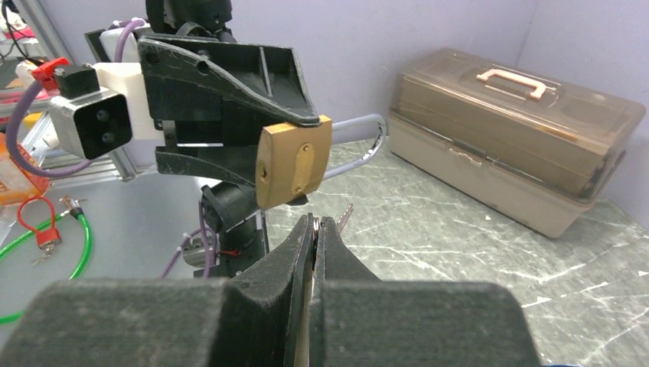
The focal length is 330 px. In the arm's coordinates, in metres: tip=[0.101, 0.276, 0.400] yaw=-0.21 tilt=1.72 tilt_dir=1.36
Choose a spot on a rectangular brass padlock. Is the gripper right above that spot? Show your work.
Rectangular brass padlock: at (294, 147)
Going straight down, the gripper lands: below the image
Error right in the image ≈ -0.015 m
Error up in the image ≈ 0.058 m
Image right, in the arm's axes = (cos(yaw), sin(yaw)) = (cos(-0.21), sin(-0.21)) = (0.978, -0.208)
Image up, in the arm's axes = (-sin(yaw), cos(yaw)) = (0.208, 0.978)
Move = error right × image right + error up × image up = -0.015 × (0.978, -0.208) + 0.058 × (0.208, 0.978) = (-0.003, 0.060) m
Target = tip + move = (0.101, 0.276) + (-0.003, 0.060) = (0.098, 0.336) m
Distance to move = √((-0.003)² + 0.060²) = 0.060 m
Lined up (within 0.02 m)? 0.060 ≥ 0.02, so no
